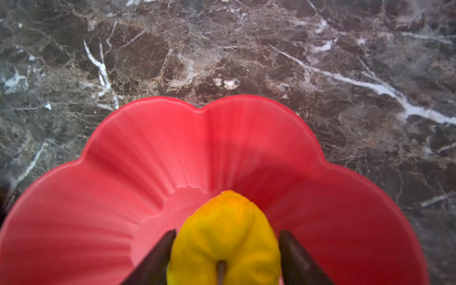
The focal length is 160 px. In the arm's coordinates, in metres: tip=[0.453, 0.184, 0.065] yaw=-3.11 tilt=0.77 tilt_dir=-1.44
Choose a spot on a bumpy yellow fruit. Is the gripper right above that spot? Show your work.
Bumpy yellow fruit: at (227, 233)
Where the gripper would land: (224, 236)
Error right in the image ≈ 0.003 m
Error up in the image ≈ 0.006 m
Image right, in the arm's axes = (cos(yaw), sin(yaw)) = (cos(-3.11), sin(-3.11)) = (-1.000, -0.032)
Image up, in the arm's axes = (-sin(yaw), cos(yaw)) = (0.032, -1.000)
Move = error right × image right + error up × image up = 0.003 × (-1.000, -0.032) + 0.006 × (0.032, -1.000) = (-0.003, -0.006) m
Target = tip + move = (0.453, 0.184) + (-0.003, -0.006) = (0.450, 0.178) m
Length of the move = √((-0.003)² + (-0.006)²) = 0.007 m
Lined up (within 0.02 m)? 0.007 < 0.02, so yes
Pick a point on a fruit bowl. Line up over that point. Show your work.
Fruit bowl: at (168, 152)
Where the gripper would land: (224, 236)
Error right in the image ≈ -0.049 m
Error up in the image ≈ 0.055 m
Image right, in the arm's axes = (cos(yaw), sin(yaw)) = (cos(-3.11), sin(-3.11)) = (-1.000, -0.032)
Image up, in the arm's axes = (-sin(yaw), cos(yaw)) = (0.032, -1.000)
Move = error right × image right + error up × image up = -0.049 × (-1.000, -0.032) + 0.055 × (0.032, -1.000) = (0.051, -0.053) m
Target = tip + move = (0.453, 0.184) + (0.051, -0.053) = (0.504, 0.131) m
Length of the move = √(0.051² + (-0.053)²) = 0.074 m
Lined up already (within 0.02 m)? 0.074 ≥ 0.02, so no
